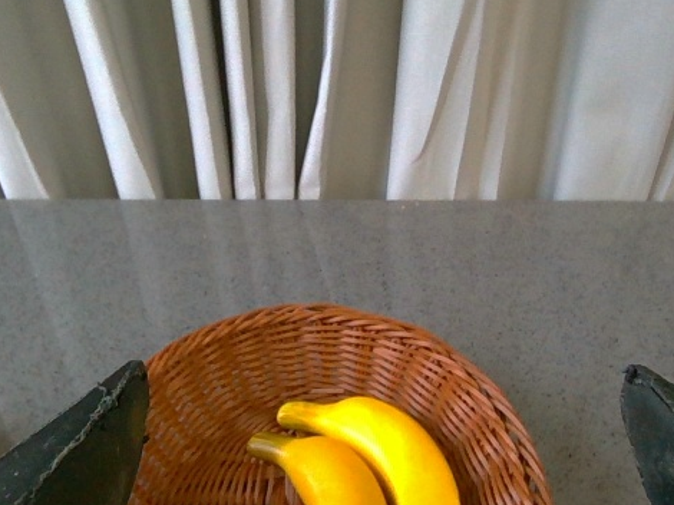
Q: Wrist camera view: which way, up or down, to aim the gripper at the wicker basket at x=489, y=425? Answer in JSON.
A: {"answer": "down"}
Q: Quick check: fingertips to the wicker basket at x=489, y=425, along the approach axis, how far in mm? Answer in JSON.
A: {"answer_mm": 145}
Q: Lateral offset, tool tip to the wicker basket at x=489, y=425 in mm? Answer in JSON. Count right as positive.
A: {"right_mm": 73}
